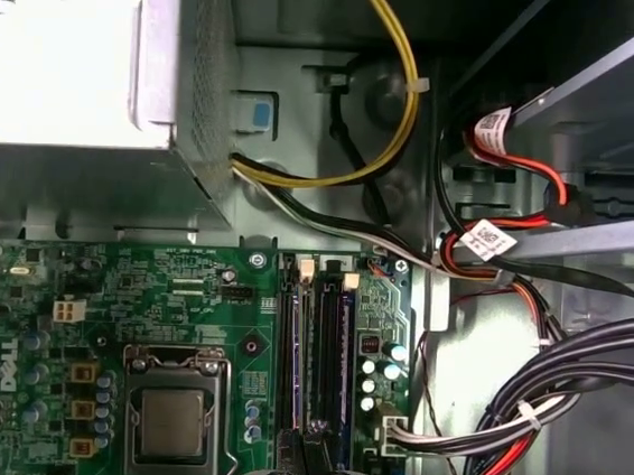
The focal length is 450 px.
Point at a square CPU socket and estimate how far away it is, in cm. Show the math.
Pixel: (171, 413)
Endpoints: (171, 390), (171, 457)
Apparent size = 457 − 390 = 67 px
Real size ≈ 3.3 cm
Distance from the camera = focal length × real size ÷ apparent size = 450 × 3.3 ÷ 67 = 22.2 cm
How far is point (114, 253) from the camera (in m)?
0.22
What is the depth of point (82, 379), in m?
0.22
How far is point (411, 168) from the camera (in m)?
0.24
